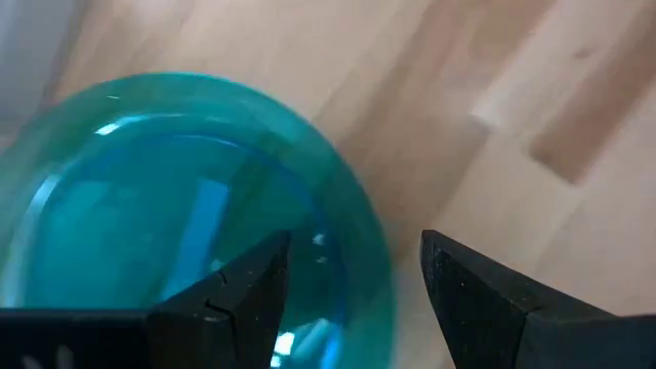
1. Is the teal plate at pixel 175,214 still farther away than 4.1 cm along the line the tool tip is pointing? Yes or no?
no
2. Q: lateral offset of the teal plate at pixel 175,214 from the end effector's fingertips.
70 mm left
